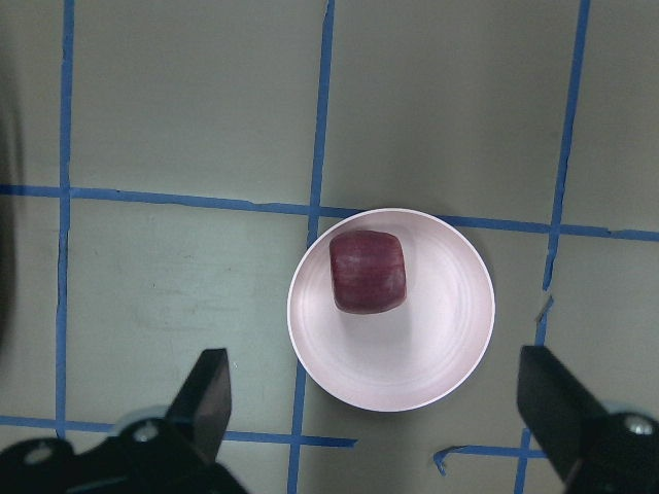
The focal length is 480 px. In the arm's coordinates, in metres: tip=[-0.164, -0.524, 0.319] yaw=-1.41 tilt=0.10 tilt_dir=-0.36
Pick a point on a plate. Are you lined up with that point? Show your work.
Plate: at (399, 359)
Spot straight below the gripper: (343, 258)
Error right in the image: about 0.056 m
Error up in the image: about -0.112 m
Image right, in the arm's axes = (cos(yaw), sin(yaw)) = (cos(-1.41), sin(-1.41)) = (0.160, -0.987)
Image up, in the arm's axes = (-sin(yaw), cos(yaw)) = (0.987, 0.160)
Move = error right * image right + error up * image up = 0.056 * (0.160, -0.987) + (-0.112) * (0.987, 0.160) = (-0.102, -0.073) m
Target = tip + move = (-0.164, -0.524) + (-0.102, -0.073) = (-0.266, -0.597) m
Distance to move = sqrt((-0.102)^2 + (-0.073)^2) = 0.125 m
Lined up (within 0.02 m)? 0.125 >= 0.02, so no
